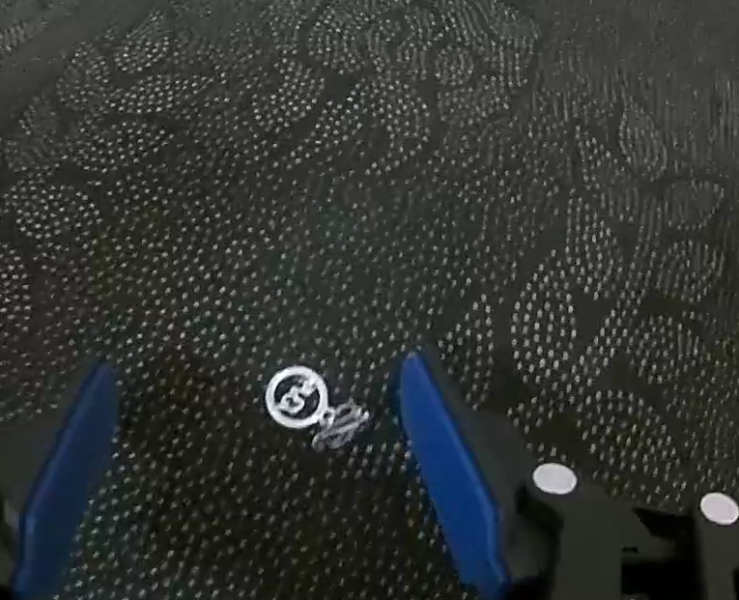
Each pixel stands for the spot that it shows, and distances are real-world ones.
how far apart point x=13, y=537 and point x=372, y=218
approx. 111 mm

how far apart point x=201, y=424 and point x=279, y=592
approx. 41 mm

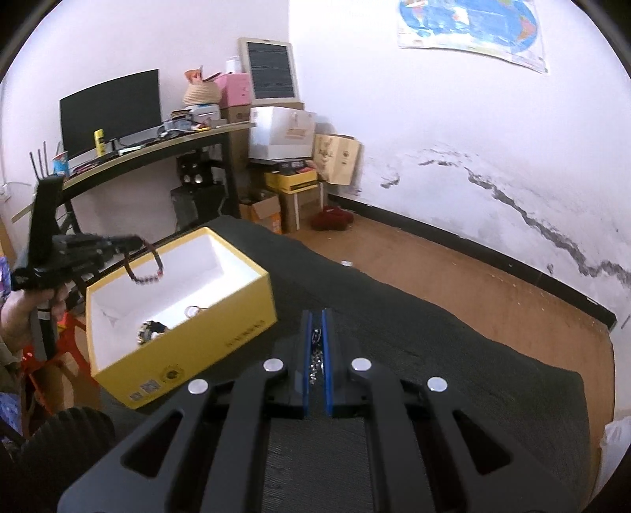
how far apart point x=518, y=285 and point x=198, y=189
approx. 1906 mm

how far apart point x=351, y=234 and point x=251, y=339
approx. 1268 mm

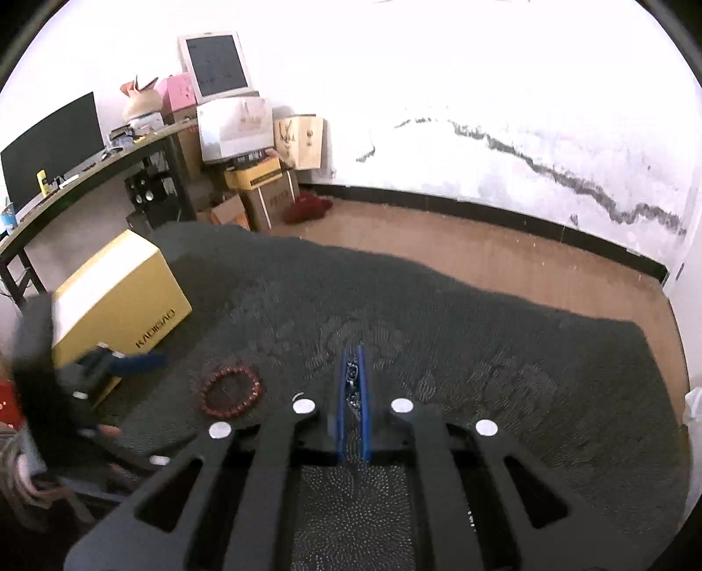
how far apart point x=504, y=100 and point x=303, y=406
approx. 1394 mm

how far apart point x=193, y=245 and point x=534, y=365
approx. 631 mm

